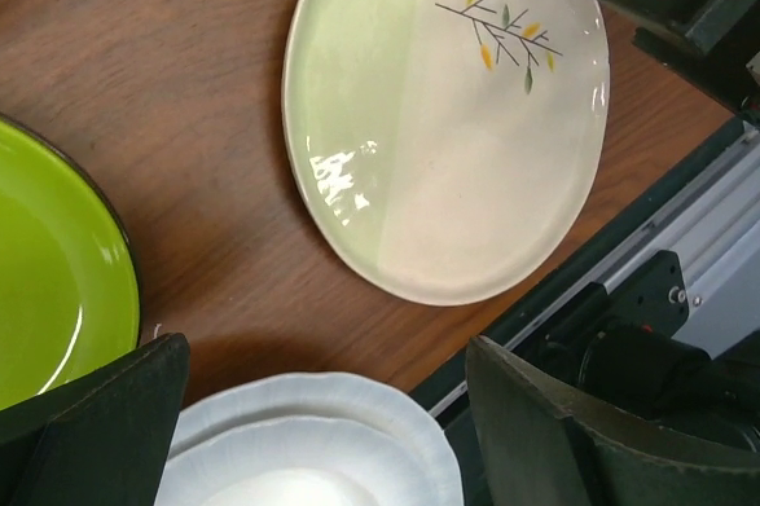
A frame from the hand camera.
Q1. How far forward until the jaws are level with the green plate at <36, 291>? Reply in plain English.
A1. It's 39 mm.

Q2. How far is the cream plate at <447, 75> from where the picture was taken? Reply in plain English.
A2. Its depth is about 258 mm.

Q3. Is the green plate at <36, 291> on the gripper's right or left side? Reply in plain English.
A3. I'd say left.

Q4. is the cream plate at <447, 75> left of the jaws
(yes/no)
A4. no

